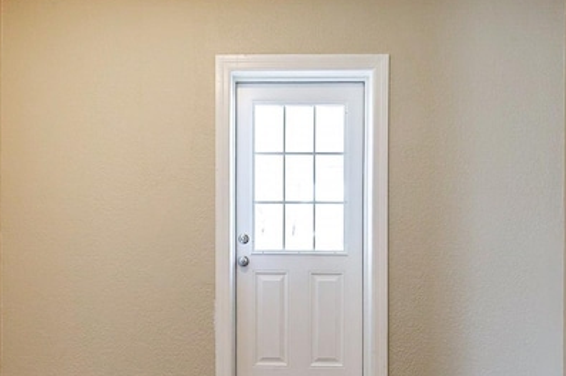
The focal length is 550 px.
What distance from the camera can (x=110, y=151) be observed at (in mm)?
3069

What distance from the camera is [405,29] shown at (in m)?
3.10

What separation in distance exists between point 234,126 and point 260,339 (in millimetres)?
1272

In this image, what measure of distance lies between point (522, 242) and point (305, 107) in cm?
143

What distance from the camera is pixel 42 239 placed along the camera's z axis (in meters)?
3.05

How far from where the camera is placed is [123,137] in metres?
3.07

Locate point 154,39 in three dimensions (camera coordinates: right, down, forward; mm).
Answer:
(-710, -820, 3106)

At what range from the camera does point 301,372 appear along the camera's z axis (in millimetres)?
3204

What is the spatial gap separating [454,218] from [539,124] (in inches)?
26.7

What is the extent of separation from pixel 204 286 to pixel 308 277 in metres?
0.63

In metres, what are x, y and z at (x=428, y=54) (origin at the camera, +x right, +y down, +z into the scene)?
(0.79, -0.72, 3.09)

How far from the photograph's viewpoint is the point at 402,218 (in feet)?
9.95

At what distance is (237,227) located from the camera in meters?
3.27

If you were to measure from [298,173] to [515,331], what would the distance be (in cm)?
149

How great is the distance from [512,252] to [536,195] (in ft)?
1.10

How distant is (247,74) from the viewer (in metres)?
3.16

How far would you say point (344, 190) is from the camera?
326cm

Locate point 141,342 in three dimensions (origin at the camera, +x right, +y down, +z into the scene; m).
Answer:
(-0.79, 0.86, 3.02)
